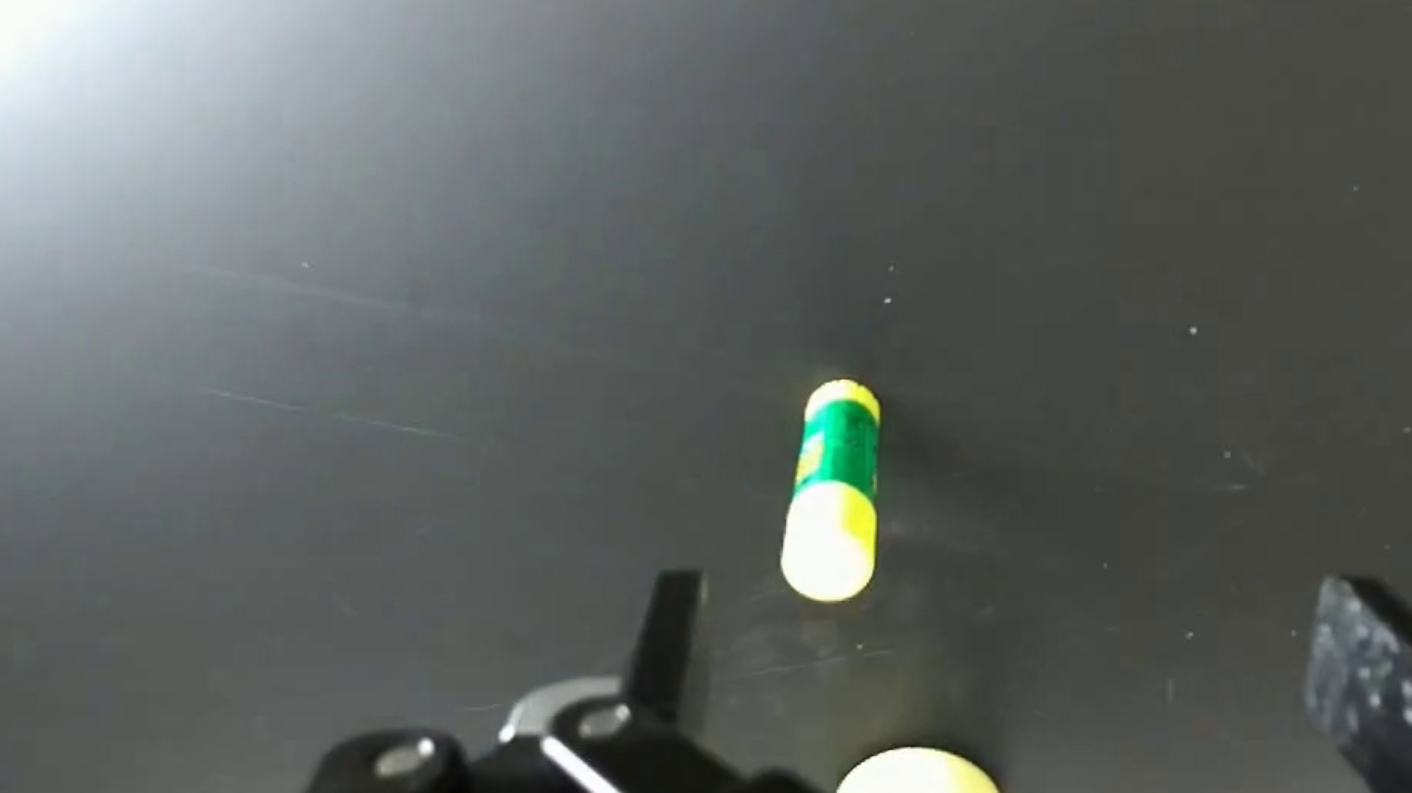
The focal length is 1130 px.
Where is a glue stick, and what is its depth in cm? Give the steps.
Position in the image: (831, 515)
Opposite edges: (795, 488), (875, 493)
Size in pixels = √((875 − 795)² + (493 − 488)²) = 80 px
Physical size ≈ 2.8 cm
Depth = focal length × physical size / size in pixels = 1130 × 2.8 / 80 = 39.5 cm
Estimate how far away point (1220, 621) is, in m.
0.513
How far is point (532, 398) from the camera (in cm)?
48.0
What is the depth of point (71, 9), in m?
0.411
